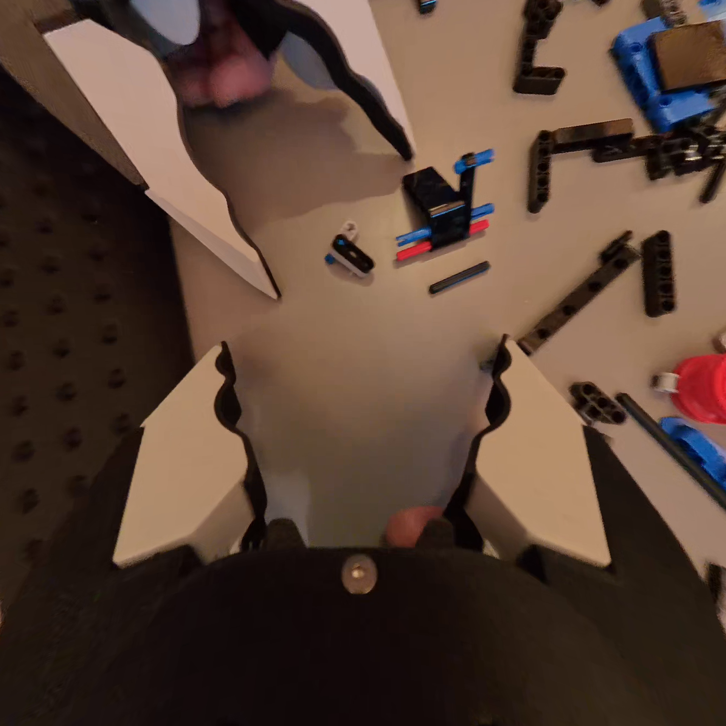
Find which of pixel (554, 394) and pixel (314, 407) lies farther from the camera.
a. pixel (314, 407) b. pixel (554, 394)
a
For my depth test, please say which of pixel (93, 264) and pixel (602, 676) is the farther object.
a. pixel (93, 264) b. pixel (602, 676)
a
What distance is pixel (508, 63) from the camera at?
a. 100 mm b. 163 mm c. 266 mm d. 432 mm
b
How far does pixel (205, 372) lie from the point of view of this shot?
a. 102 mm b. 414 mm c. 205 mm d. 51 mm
a
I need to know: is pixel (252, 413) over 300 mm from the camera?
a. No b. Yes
a
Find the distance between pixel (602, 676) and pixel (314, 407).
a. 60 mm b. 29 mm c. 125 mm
c
